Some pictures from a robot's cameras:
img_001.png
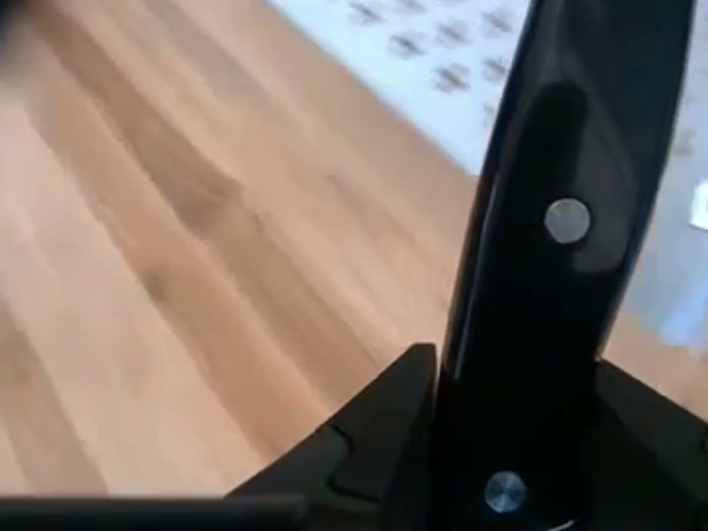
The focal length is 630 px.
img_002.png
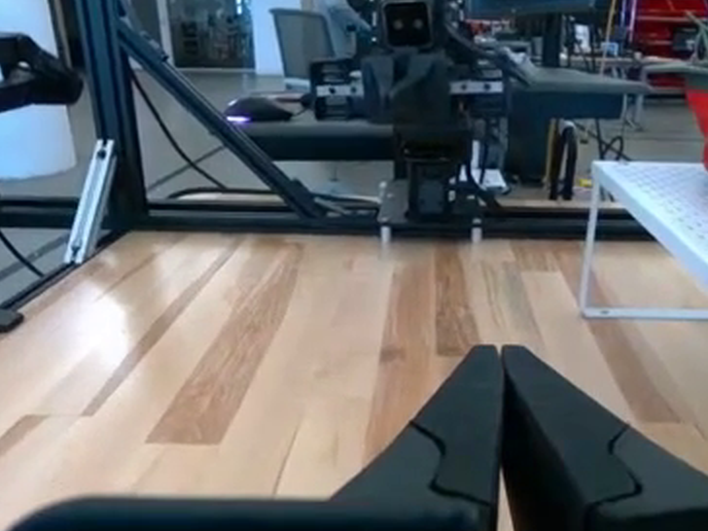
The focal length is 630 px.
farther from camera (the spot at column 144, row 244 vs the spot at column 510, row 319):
The spot at column 144, row 244
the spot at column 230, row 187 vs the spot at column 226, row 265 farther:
The spot at column 230, row 187
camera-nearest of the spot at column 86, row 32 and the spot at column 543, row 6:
The spot at column 86, row 32
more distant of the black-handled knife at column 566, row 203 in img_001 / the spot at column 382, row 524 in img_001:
The black-handled knife at column 566, row 203 in img_001
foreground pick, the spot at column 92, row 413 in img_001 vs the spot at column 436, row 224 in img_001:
The spot at column 436, row 224 in img_001
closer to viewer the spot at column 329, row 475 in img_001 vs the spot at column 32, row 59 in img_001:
The spot at column 329, row 475 in img_001
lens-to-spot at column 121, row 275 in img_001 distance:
39.0 cm
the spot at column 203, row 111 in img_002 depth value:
73.3 cm
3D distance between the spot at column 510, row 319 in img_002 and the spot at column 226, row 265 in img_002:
30.2 cm
